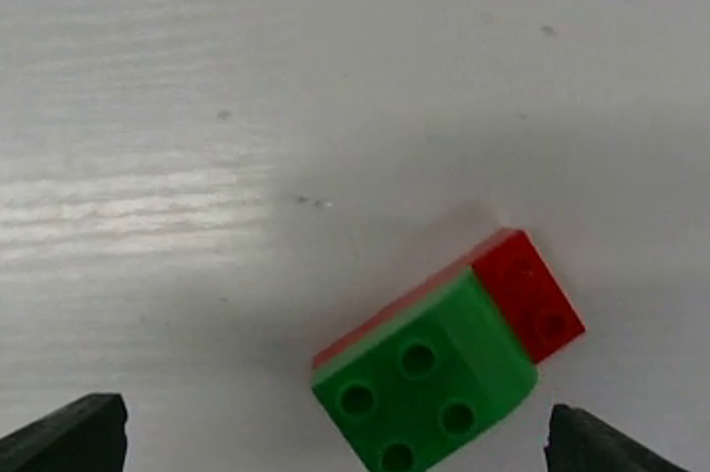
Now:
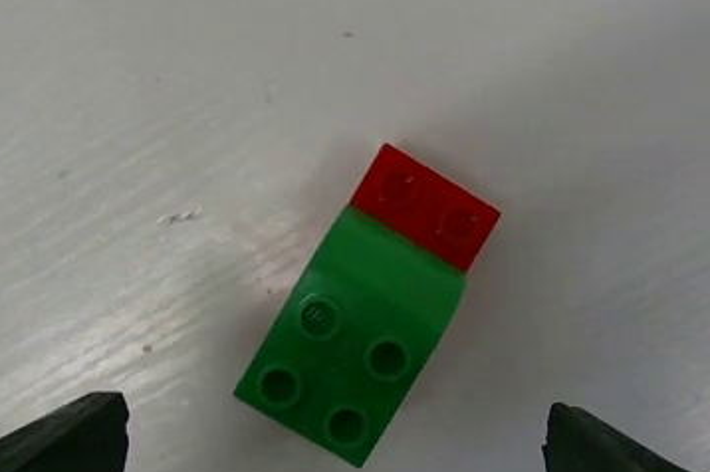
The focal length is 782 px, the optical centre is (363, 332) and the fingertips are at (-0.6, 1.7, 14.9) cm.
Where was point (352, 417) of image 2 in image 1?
[405, 453]
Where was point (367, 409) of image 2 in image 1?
[421, 452]
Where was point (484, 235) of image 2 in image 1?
[565, 342]
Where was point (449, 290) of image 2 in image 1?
[522, 377]
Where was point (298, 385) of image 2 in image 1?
[373, 407]
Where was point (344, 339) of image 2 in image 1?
[427, 386]
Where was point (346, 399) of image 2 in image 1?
[407, 436]
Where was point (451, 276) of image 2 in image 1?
[526, 363]
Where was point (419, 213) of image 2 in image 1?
[523, 303]
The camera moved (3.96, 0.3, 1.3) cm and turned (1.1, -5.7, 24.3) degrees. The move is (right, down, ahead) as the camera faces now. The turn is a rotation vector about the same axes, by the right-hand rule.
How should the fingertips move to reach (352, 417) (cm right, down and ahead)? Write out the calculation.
Match in image 1: (405, 453)
Lens distortion: small
Without the rotation = (405, 453) rotated by (-1.1, 5.7, -24.3) degrees = (532, 425)
Disparity in x = 532 - 352 = 180 px
Pixels from centre = 532 - 363 = 169 px
Depth = (focal length * move right - pixels from centre * move ahead) / disparity = (782 * 3.96 - 169 * 1.3) / 180 = (3096.72 - 219.7) / 180 = 2877.02 / 180 = 16.0 cm
Right of the camera = (x - centre x) * depth / focal length = (352 - 363) * 16.0 / 782 = -0.2 cm
Down from the camera = (y - centre y) * depth / focal length = (417 - 332) * 16.0 / 782 = 1.7 cm
Offset = (right, down, depth) - fingertips = (-0.2, 1.7, 16.0) - (-0.6, 1.7, 14.9) = (0.4, 0.0, 1.1) cm
Between the fingers? maybe
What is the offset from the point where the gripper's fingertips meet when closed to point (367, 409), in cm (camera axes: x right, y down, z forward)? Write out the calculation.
Match in image 1: (421, 452)
Lens distortion: small
Without the rotation = (421, 452) rotated by (-1.1, 5.7, -24.3) degrees = (547, 417)
Disparity in x = 547 - 367 = 180 px
Pixels from centre = 547 - 363 = 184 px
Depth = (focal length * move right - pixels from centre * move ahead) / disparity = (782 * 3.96 - 184 * 1.3) / 180 = (3096.72 - 239.2) / 180 = 2857.52 / 180 = 15.9 cm
Right of the camera = (x - centre x) * depth / focal length = (367 - 363) * 15.9 / 782 = 0.1 cm
Down from the camera = (y - centre y) * depth / focal length = (409 - 332) * 15.9 / 782 = 1.6 cm
Offset = (right, down, depth) - fingertips = (0.1, 1.6, 15.9) - (-0.6, 1.7, 14.9) = (0.7, -0.1, 1.0) cm
Between the fingers? maybe
